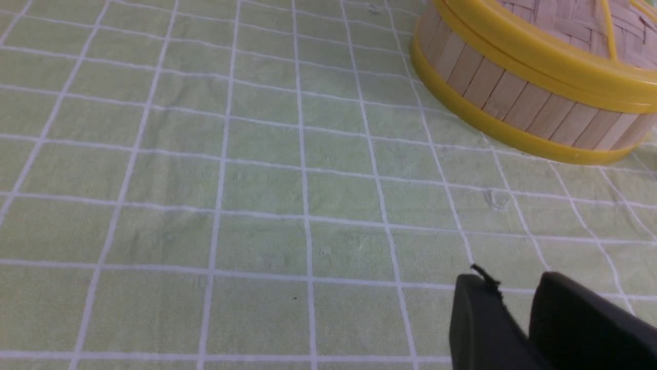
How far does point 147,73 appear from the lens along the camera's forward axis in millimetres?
328

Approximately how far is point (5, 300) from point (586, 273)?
32.4cm

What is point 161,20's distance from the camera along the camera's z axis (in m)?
0.378

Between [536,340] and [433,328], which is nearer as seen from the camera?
[536,340]

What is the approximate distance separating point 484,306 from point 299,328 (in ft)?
0.476

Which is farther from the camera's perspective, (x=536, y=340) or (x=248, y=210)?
(x=248, y=210)

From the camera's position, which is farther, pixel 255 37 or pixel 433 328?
pixel 255 37

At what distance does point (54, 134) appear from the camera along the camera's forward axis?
273 mm

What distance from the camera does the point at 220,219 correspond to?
26.0 cm

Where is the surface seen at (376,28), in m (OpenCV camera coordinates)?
(0.045, -0.159, 0.454)

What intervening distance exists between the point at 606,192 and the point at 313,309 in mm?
269

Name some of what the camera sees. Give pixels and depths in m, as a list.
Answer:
- basket (513, 97): 0.350 m

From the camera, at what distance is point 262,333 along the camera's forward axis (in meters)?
0.221

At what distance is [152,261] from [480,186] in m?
0.225

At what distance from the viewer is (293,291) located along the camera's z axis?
24.1 cm

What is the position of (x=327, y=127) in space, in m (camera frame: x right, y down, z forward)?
(-0.002, -0.046, 0.337)

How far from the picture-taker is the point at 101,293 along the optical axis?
216 millimetres

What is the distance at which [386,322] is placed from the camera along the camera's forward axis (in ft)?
0.794
